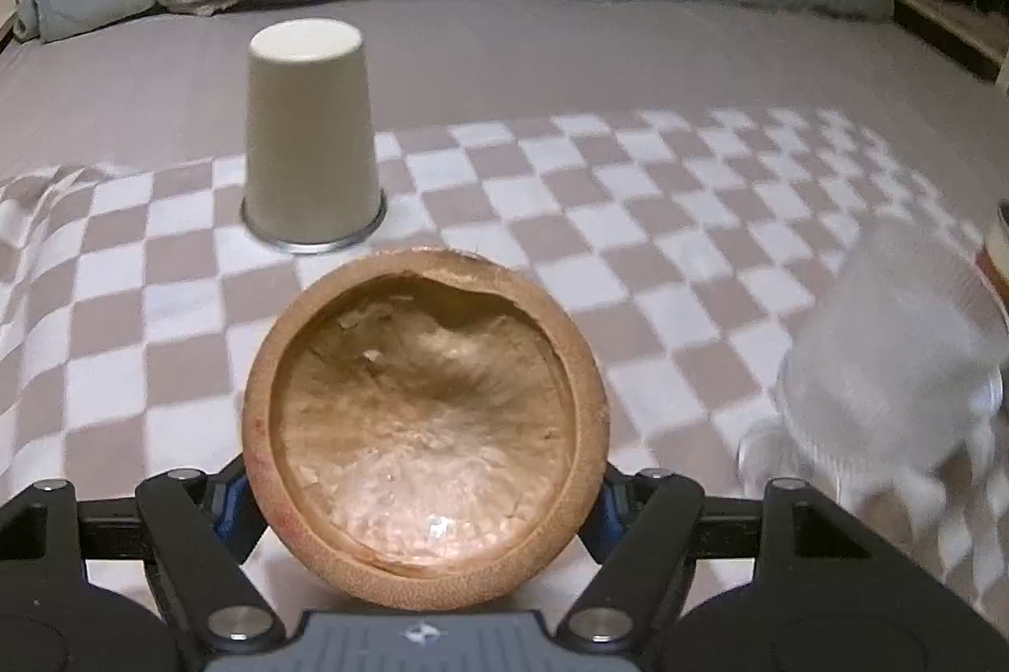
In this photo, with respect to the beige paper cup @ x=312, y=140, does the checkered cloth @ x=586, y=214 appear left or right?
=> right
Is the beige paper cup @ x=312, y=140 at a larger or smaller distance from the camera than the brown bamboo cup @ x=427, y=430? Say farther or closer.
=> farther
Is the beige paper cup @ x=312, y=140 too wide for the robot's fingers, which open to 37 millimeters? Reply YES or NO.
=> YES
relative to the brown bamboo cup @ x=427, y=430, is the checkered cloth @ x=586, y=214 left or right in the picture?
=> right
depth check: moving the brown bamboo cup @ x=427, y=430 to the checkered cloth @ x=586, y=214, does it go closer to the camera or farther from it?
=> farther
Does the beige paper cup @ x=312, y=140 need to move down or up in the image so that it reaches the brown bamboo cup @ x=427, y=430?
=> down
